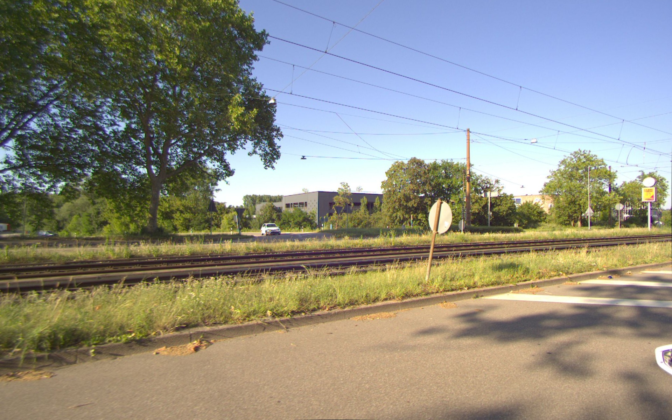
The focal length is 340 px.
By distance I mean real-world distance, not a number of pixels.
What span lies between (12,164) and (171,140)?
9514 millimetres

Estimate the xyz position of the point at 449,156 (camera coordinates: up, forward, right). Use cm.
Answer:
(945, 6026, 1946)

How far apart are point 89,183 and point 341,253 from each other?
2491 cm

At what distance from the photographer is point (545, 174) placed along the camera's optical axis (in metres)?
68.7

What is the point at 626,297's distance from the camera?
246 inches

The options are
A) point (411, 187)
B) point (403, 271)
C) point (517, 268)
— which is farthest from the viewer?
point (411, 187)

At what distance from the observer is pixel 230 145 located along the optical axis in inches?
1258

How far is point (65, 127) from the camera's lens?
23.3 metres

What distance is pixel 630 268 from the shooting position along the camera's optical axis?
9.67 m

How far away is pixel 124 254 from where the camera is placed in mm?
10520

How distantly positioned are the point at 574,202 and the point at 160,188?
66837mm

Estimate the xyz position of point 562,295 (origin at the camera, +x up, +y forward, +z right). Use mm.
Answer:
(-1479, 6380, 4145)

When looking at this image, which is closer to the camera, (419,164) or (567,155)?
(419,164)

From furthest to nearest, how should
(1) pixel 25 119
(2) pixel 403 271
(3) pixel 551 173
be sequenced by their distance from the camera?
(3) pixel 551 173 → (1) pixel 25 119 → (2) pixel 403 271

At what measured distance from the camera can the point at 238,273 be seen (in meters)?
8.45

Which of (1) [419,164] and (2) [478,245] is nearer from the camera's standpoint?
(2) [478,245]

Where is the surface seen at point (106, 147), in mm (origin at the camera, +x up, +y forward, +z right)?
(4613, 25647, -17297)

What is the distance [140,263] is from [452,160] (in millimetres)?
59903

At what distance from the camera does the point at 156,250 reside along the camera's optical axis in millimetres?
11213

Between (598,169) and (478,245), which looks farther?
(598,169)

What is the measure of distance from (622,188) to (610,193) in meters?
10.4

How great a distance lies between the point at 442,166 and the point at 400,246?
160ft

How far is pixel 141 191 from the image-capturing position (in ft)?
98.6
